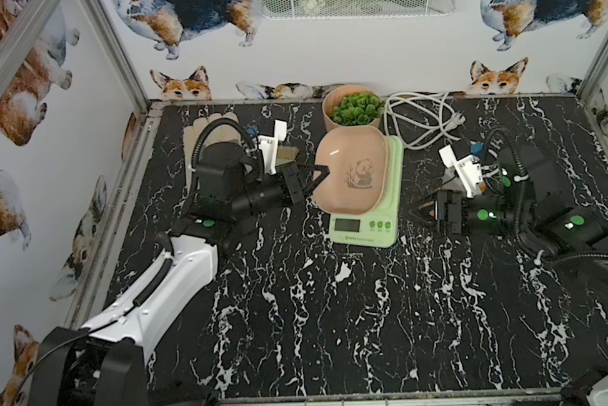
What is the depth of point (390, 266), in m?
0.94
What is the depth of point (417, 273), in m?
0.94
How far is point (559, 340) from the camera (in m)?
0.85
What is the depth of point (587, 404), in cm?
65.2
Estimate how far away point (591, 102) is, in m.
1.26
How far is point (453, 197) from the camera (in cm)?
67.7
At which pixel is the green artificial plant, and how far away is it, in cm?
(353, 111), 102.7 cm
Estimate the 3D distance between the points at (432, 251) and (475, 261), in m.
0.09
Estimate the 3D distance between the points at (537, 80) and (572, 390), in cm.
80.6
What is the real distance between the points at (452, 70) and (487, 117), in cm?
15.3
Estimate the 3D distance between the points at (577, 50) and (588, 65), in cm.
7.0
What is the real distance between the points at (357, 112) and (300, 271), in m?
0.36
